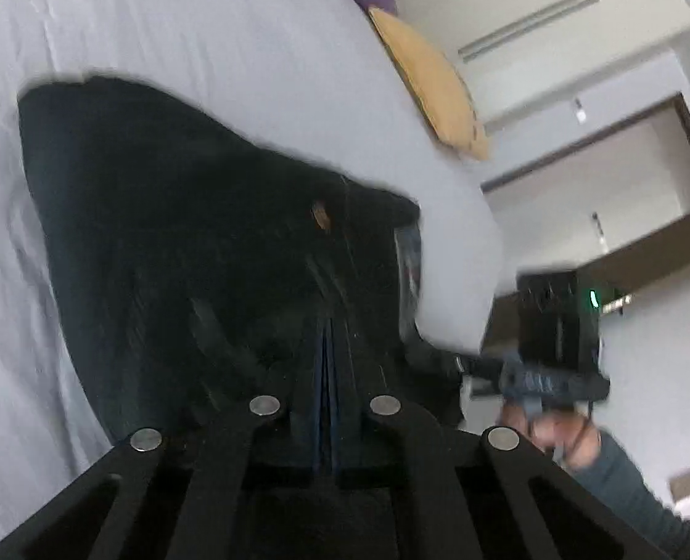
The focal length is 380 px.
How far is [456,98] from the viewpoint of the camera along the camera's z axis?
84.5cm

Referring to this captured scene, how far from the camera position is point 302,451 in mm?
68

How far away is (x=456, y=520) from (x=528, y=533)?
0.012 meters

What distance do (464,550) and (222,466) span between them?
41 mm

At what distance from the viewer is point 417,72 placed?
82.8cm

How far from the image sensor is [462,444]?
0.230 feet

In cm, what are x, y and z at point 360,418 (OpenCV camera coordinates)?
(0.3, 2.9, 7.6)

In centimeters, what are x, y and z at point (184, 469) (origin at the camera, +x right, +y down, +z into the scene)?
(-2.8, 3.6, 5.9)

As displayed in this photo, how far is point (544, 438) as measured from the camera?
0.950 ft

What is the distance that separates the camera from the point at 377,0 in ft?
2.514

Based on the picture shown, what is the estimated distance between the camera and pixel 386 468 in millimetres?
66

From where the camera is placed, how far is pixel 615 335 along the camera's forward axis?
190.1 cm

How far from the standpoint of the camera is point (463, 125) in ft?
2.746

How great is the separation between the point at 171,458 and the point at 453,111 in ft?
3.069

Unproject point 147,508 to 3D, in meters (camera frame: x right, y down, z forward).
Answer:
(-0.031, 0.038, 0.047)

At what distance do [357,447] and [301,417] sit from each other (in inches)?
0.54
